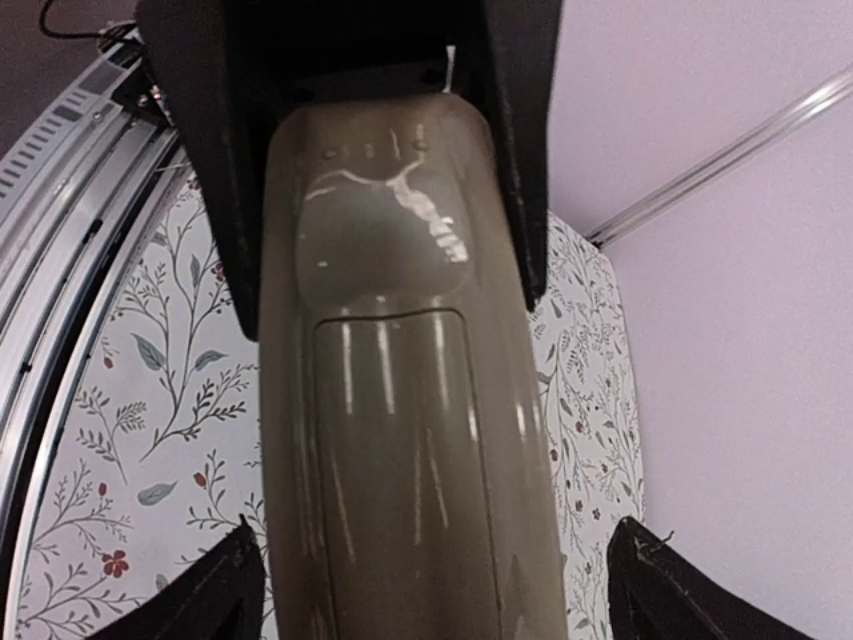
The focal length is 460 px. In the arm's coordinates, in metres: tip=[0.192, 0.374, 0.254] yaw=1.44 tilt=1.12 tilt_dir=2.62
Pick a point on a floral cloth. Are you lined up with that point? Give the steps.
Floral cloth: pixel (155, 474)
Going straight down, the gripper lands at: (218, 546)
Offset right in the image ≈ -0.050 m
Offset up in the image ≈ 0.042 m
Image right, in the arm's axes = (cos(yaw), sin(yaw)) = (cos(1.44), sin(1.44)) = (0.130, 0.991)
Image up, in the arm's axes = (-sin(yaw), cos(yaw)) = (-0.991, 0.130)
Move = offset right × image right + offset up × image up = -0.050 × (0.130, 0.991) + 0.042 × (-0.991, 0.130) = (-0.048, -0.044) m
Goal = tip + move = (0.192, 0.374) + (-0.048, -0.044) = (0.144, 0.330) m
Length of the move = √((-0.048)² + (-0.044)²) = 0.065 m
Lined up (within 0.02 m)? 0.065 ≥ 0.02, so no
